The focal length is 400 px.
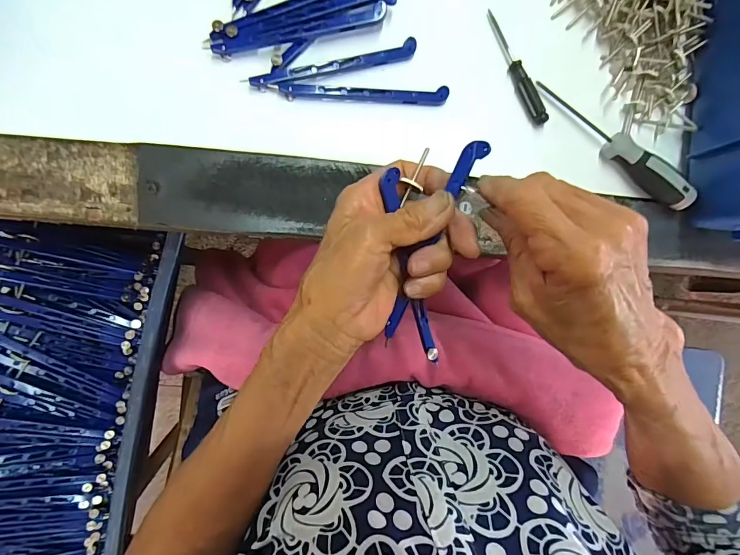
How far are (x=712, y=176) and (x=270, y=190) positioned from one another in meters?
0.33

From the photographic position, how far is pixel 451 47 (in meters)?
0.30

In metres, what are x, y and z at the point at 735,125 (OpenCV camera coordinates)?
(0.258, -0.107, 0.286)

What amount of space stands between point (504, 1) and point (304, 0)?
0.506 ft

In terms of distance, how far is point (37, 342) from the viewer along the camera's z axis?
0.35 m

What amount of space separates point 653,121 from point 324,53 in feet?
0.89

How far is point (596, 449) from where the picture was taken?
0.36 m

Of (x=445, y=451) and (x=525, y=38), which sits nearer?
(x=445, y=451)

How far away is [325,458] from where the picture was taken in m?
0.26

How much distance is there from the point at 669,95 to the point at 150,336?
48.2 centimetres

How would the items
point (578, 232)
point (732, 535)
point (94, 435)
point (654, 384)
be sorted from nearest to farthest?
point (578, 232), point (654, 384), point (732, 535), point (94, 435)

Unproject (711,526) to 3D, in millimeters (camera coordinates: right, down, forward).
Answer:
(212, 154, 251)

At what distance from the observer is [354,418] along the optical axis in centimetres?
30.5

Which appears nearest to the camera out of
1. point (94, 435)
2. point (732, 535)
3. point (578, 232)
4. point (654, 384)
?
point (578, 232)

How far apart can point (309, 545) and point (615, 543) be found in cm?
18.1

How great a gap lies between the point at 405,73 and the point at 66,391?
39.6cm

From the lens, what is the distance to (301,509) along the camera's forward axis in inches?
9.19

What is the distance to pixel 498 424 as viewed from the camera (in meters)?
0.29

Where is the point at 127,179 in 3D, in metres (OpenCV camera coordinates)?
(-0.159, -0.065, 0.266)

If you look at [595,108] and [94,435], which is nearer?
[595,108]

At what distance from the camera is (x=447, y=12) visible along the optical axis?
0.995ft

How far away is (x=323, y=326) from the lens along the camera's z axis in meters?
0.21

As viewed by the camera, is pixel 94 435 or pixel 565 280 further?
pixel 94 435
